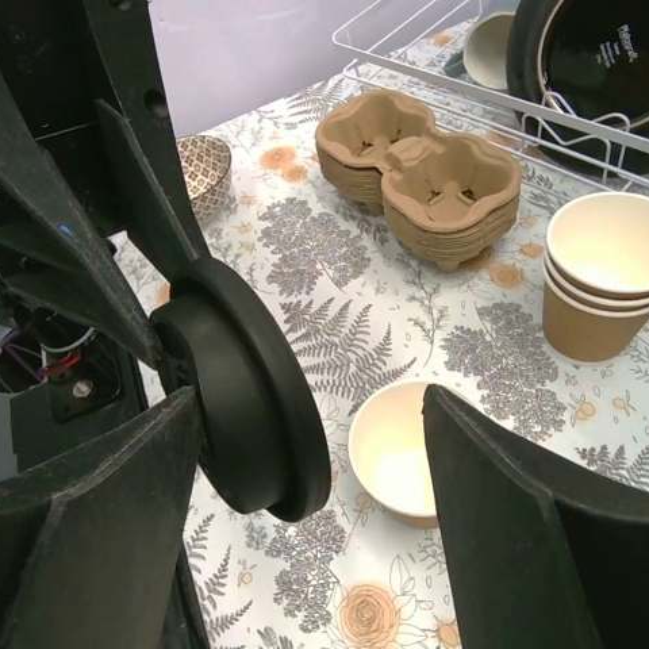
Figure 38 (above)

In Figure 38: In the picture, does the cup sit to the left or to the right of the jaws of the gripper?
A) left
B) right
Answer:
B)
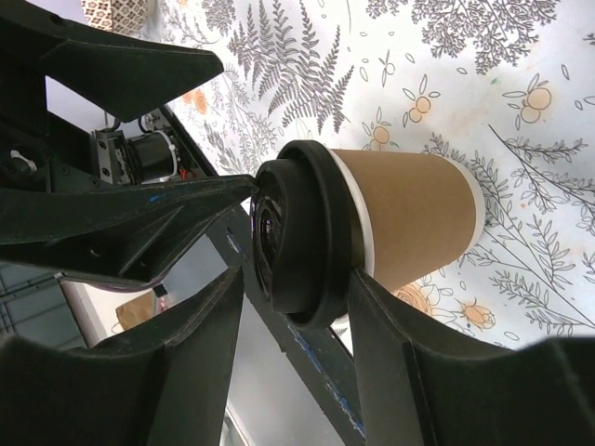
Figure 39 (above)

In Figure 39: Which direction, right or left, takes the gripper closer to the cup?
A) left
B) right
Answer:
B)
